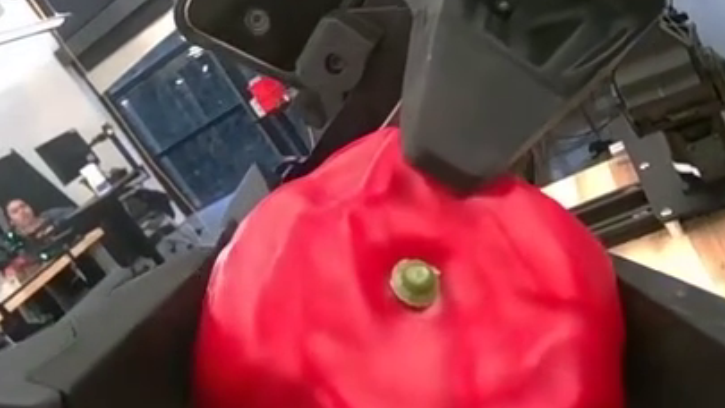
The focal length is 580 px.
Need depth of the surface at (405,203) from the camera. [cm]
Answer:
Roughly 8.2 centimetres
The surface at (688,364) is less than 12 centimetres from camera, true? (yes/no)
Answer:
Yes
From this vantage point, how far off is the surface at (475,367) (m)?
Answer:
Roughly 0.073 metres
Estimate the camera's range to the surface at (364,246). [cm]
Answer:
Roughly 7.8 centimetres
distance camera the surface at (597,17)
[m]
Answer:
Roughly 0.124 metres
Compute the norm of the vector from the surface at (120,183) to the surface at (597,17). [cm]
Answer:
Roughly 423.1 centimetres
